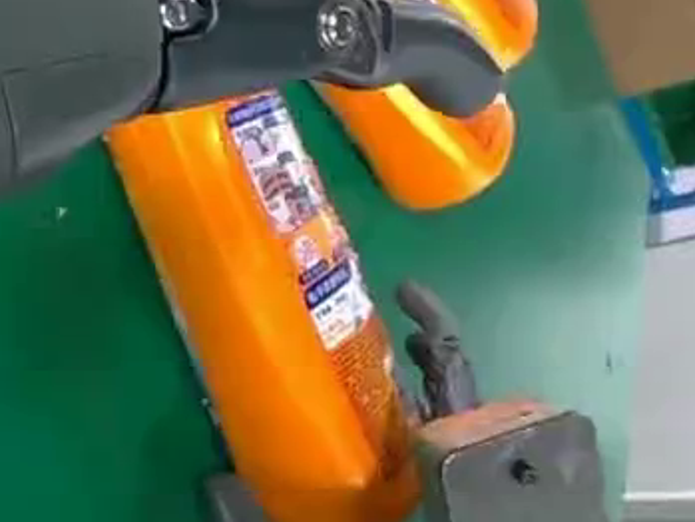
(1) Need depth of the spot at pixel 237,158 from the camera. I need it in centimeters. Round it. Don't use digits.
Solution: Thirty-one centimetres.
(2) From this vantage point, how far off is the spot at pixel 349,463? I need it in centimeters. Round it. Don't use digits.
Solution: Thirty-three centimetres.
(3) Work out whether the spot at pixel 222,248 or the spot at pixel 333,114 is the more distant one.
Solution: The spot at pixel 333,114.
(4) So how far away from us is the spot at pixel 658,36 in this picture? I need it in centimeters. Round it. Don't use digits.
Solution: Eighty-eight centimetres.
